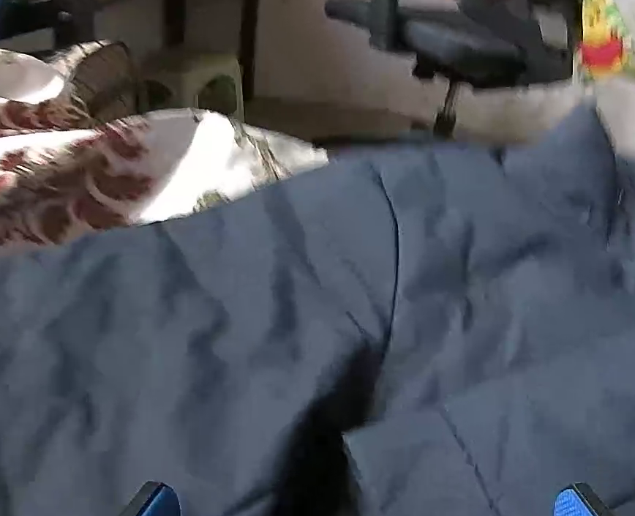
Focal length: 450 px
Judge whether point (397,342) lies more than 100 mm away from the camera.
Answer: Yes.
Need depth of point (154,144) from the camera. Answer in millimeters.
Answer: 324 mm.
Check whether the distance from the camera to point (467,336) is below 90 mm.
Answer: No.
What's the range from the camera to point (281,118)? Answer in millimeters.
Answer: 1623 mm.
